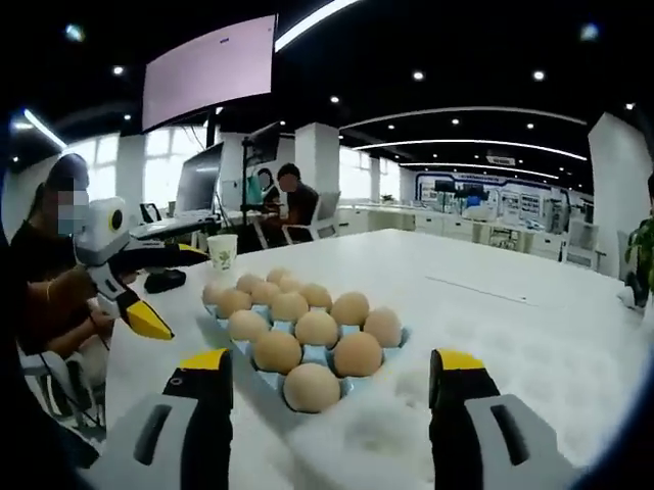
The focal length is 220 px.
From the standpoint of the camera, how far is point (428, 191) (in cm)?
527.6

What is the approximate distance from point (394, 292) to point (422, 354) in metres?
0.216

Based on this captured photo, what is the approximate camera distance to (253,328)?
7.15 inches

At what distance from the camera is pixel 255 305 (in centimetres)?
23.8

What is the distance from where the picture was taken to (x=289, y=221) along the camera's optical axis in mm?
2087

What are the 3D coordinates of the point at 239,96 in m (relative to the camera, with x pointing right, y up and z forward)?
(-0.296, 0.510, 0.518)

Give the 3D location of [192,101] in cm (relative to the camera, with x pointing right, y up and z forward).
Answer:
(-49.4, 54.3, 50.7)

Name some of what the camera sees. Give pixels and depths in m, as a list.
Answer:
- cup [221,250]: 0.422 m
- monitor [199,184]: 0.613 m
- tray [268,381]: 0.136 m

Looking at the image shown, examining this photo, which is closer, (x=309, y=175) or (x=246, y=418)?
(x=246, y=418)

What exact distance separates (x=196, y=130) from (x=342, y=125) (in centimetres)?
324.1

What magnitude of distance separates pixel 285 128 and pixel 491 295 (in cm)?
529.9

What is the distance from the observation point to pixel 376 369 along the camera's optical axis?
15.0 cm

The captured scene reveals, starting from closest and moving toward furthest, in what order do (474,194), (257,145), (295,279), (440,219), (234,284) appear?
(295,279) → (234,284) → (257,145) → (440,219) → (474,194)

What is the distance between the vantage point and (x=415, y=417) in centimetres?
10.2

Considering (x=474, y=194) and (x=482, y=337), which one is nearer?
(x=482, y=337)

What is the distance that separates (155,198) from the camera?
3055 mm

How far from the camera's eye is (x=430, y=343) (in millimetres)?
180

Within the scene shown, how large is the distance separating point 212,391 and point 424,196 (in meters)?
6.118
